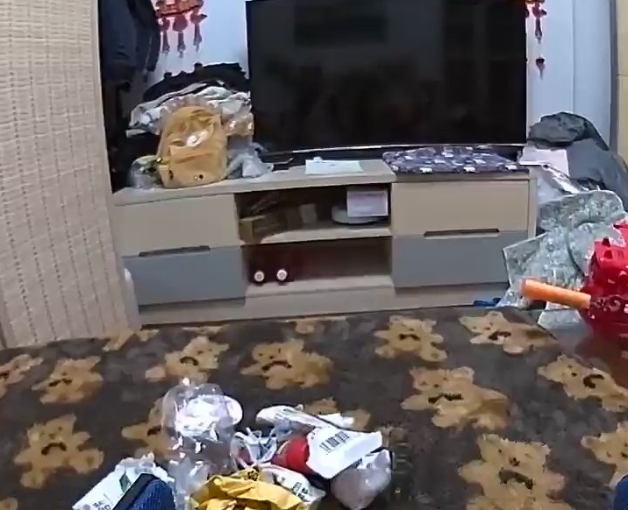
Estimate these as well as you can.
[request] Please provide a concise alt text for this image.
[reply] A pile of assorted packaging rests on a dark, bear-patterned fabric in front of a cabinet with a large screen.
[request] How distant is the television near [388, 74] from point [449, 247]? Use metres. Tell me briefly.
[reply] My estimate is 0.73 meters.
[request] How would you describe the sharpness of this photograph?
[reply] Somewhat soft and slightly blurry
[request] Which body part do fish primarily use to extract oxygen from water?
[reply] Fish primarily use their gills to extract oxygen from water.
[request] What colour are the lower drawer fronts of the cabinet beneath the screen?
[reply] The lower drawer fronts are grey.
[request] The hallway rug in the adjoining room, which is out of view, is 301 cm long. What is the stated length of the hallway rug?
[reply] 301 cm
